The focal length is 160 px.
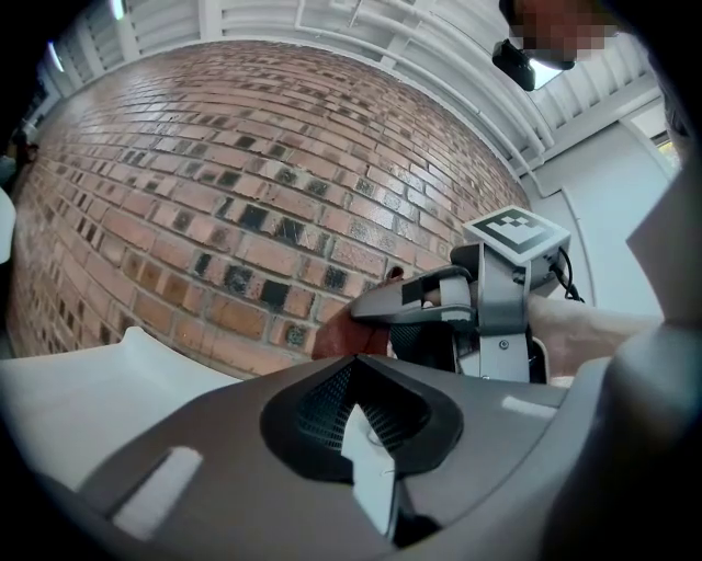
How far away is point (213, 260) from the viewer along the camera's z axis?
25.5 cm

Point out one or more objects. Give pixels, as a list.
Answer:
- cloth [338,335]

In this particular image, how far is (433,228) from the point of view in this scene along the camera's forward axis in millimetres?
440

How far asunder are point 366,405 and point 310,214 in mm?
337

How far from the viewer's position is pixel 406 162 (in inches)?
18.00

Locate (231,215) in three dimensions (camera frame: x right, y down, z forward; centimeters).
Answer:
(-23.9, -12.7, 27.7)

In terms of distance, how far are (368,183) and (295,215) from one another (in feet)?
0.680

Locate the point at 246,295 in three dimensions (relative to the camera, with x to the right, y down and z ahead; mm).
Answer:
(-189, 30, 267)

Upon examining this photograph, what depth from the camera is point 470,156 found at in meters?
0.666

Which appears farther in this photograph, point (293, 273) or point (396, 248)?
point (396, 248)

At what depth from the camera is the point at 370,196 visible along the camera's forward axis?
385 millimetres

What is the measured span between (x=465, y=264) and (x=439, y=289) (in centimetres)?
2.8

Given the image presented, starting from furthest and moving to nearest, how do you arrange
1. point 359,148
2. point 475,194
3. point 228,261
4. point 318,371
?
point 475,194 > point 359,148 > point 228,261 > point 318,371

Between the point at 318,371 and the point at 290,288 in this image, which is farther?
the point at 290,288

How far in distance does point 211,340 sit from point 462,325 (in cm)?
36.4

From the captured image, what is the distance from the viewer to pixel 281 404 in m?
0.053

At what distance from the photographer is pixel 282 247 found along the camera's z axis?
30.2 centimetres

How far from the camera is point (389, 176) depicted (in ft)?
1.376
